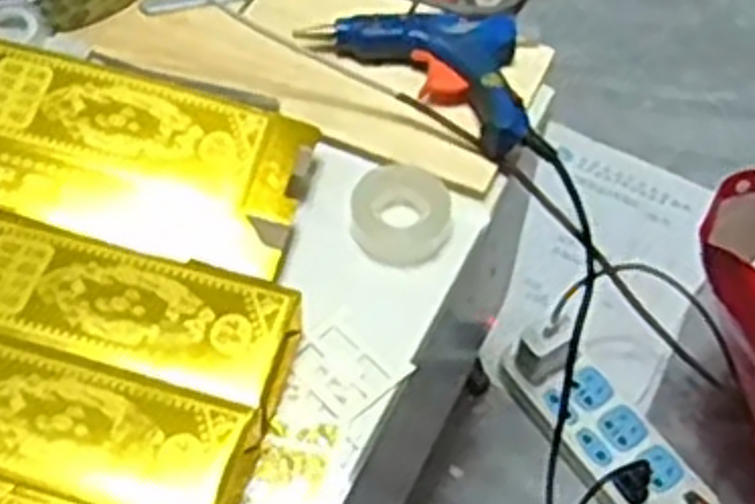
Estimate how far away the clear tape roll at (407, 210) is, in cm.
62.8
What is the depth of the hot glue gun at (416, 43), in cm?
68.0
